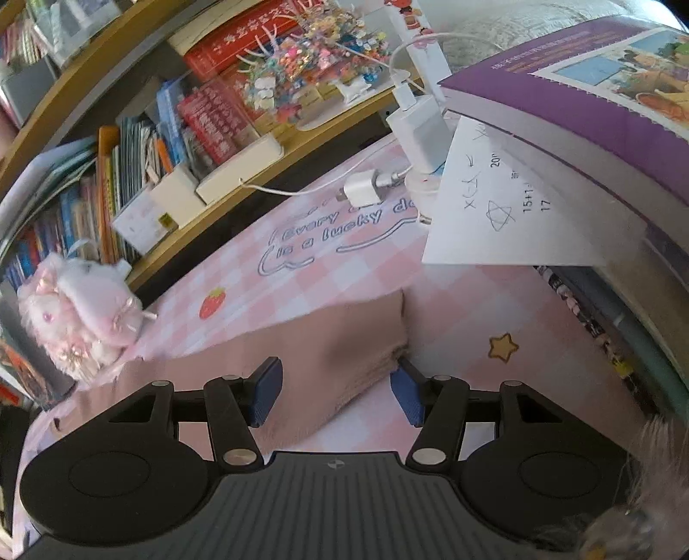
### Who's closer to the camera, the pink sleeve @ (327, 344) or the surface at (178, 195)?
the pink sleeve @ (327, 344)

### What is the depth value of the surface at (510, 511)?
4 cm

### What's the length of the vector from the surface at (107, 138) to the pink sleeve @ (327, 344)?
46 cm

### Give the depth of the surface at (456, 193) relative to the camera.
16 cm

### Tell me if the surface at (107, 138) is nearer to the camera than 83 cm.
yes

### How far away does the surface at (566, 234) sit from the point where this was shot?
10 cm

